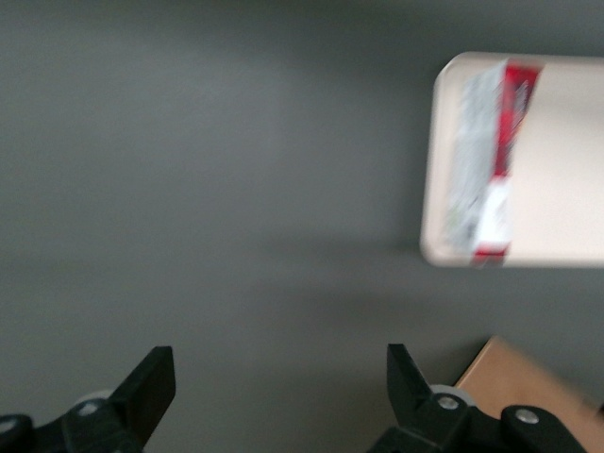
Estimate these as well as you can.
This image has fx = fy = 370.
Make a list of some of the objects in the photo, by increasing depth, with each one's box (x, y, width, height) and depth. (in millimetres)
red and white packet: [446, 60, 97, 204], 390 mm
brown cardboard box: [456, 337, 148, 116], 489 mm
white plastic tray: [421, 53, 183, 214], 506 mm

